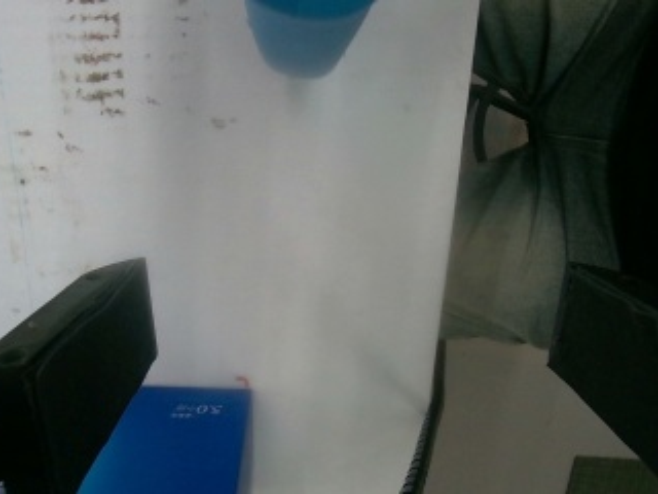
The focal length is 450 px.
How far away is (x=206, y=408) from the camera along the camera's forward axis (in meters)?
0.309

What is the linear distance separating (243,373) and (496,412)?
1.017 m

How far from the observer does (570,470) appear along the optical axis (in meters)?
1.224

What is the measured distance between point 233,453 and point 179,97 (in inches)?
8.92

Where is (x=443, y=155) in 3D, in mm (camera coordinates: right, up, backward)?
(77, 62, -306)

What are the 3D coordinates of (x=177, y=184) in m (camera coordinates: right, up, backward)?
(-0.102, 0.042, -0.295)

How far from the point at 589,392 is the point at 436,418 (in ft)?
0.983

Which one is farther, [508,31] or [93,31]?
[508,31]

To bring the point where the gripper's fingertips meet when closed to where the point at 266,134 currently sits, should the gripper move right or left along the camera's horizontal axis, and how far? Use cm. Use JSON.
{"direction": "left", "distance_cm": 4.5}

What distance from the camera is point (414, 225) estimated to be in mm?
316

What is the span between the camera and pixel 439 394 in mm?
363

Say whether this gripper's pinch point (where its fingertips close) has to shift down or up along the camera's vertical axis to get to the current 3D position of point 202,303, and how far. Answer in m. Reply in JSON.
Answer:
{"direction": "down", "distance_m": 0.033}

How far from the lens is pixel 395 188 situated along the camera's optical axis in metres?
0.309

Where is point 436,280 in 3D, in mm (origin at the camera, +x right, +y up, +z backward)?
(78, -25, -329)

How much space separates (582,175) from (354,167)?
0.258 metres

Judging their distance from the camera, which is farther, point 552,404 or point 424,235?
point 552,404

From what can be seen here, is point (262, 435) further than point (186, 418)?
Yes

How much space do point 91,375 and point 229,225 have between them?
0.238 metres

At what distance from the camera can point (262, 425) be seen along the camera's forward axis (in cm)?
34.8

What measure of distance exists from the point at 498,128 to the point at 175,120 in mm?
763

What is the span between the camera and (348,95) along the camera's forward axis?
0.952 feet

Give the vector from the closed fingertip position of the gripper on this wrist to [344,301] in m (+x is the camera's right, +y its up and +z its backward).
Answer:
(0.007, -0.032, -0.213)

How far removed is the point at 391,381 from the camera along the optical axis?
1.140 ft

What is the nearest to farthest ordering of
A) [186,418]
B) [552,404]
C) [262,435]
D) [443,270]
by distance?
1. [186,418]
2. [443,270]
3. [262,435]
4. [552,404]

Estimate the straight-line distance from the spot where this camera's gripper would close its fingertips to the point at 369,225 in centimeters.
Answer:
20.2

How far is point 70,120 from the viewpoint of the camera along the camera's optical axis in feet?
0.915

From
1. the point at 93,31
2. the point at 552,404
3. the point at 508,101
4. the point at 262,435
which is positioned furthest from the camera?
the point at 552,404
